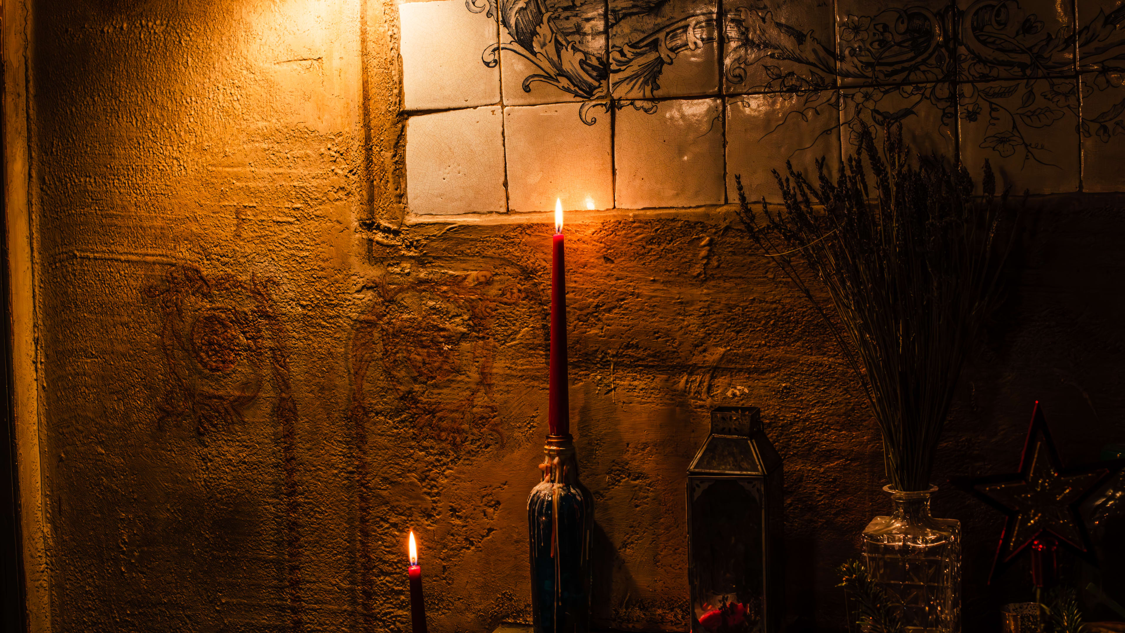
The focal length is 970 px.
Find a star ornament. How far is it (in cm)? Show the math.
Location: (1037, 497)
Edge pixels: (990, 580), (1042, 409)
Size in pixels = sqrt((1042 - 990)^2 + (580 - 409)^2) = 179 px
Real size ≈ 20.1 cm
Depth = focal length * real size / size in pixels = 970 * 20.1 / 179 = 108.9 cm
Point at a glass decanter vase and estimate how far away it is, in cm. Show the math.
Location: (917, 562)
Edge pixels: (889, 486), (937, 632)
Size in pixels = sqrt((937 - 889)^2 + (632 - 486)^2) = 154 px
Real size ≈ 17.4 cm
Depth = focal length * real size / size in pixels = 970 * 17.4 / 154 = 109.6 cm
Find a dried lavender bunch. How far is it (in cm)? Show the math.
Location: (894, 280)
Edge pixels: (864, 134), (928, 486)
Size in pixels = sqrt((928 - 864)^2 + (486 - 134)^2) = 358 px
Real size ≈ 41.6 cm
Depth = focal length * real size / size in pixels = 970 * 41.6 / 358 = 112.7 cm
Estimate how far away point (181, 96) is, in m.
1.43
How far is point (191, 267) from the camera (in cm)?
141.5
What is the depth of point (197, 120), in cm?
142.0
